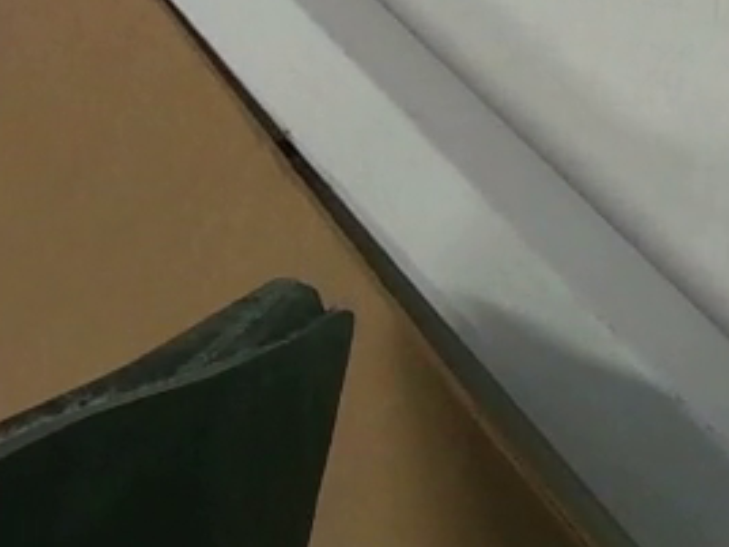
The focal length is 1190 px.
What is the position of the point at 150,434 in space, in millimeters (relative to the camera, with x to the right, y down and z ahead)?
(-16, 13, 102)

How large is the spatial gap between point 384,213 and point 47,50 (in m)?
0.112

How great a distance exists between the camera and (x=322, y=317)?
14.9 cm

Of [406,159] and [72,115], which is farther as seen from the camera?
[72,115]

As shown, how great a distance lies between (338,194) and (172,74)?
53 millimetres

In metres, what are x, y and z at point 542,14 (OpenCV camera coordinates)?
(0.029, -0.042, 0.188)

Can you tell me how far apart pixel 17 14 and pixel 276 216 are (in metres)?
0.103

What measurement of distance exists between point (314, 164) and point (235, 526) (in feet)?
0.269

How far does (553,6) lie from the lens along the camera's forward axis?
0.612ft

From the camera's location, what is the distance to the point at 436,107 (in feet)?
0.603

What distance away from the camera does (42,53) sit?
262 millimetres

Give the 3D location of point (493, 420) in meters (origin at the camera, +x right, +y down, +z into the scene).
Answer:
(0.018, 0.020, 0.167)

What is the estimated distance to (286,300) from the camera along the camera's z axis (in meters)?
0.143

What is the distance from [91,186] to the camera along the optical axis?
244 millimetres

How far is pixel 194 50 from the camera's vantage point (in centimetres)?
22.1

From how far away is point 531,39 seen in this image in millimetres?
190

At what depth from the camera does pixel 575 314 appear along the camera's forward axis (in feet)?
0.506

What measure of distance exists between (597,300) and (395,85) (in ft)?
0.170

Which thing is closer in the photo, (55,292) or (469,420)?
(469,420)
